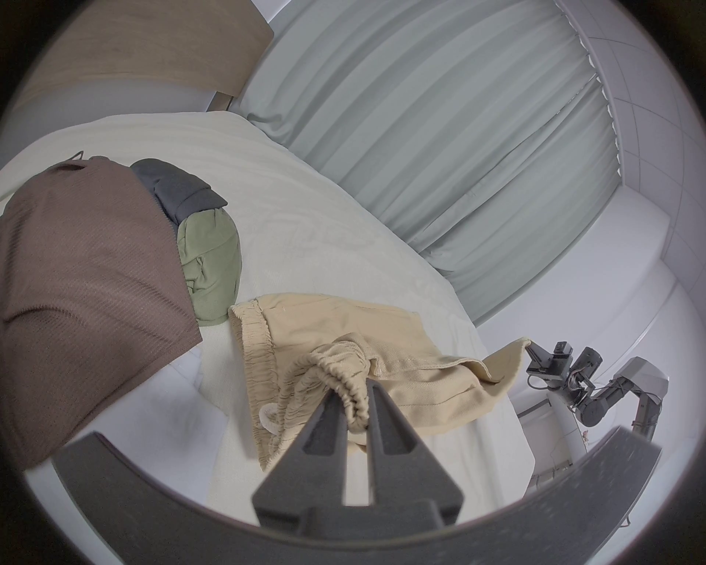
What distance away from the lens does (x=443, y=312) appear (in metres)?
0.77

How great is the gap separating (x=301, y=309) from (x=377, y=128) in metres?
1.04

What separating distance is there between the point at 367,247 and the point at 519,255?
1.62 m

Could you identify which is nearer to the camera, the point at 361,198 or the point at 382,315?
the point at 382,315

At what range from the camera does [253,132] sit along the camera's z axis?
2.043 feet

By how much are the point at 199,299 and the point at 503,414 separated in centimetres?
99.3

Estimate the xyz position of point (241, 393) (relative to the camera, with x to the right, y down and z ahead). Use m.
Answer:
(-0.101, 0.100, 0.142)

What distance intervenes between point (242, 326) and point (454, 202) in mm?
1346

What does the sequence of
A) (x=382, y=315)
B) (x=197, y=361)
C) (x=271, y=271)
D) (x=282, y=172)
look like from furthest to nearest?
(x=282, y=172)
(x=382, y=315)
(x=271, y=271)
(x=197, y=361)

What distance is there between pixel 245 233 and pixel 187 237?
12.5 centimetres

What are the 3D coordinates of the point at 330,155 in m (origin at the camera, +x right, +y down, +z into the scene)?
(-0.119, -0.683, 0.895)

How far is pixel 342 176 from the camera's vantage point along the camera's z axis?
100.0cm

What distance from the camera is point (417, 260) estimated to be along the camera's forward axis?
1152 millimetres

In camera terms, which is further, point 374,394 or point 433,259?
point 433,259

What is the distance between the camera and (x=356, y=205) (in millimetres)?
986

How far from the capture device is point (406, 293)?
23.69 inches

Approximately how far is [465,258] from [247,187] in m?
1.51

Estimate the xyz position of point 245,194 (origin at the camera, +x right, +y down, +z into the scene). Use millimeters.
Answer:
(-216, -178, 328)

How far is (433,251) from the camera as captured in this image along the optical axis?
1339 mm

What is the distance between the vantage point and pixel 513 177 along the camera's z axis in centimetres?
93.4

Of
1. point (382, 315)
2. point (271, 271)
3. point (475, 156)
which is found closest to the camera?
point (271, 271)

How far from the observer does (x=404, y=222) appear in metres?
1.23

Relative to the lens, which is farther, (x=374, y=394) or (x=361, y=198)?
(x=361, y=198)
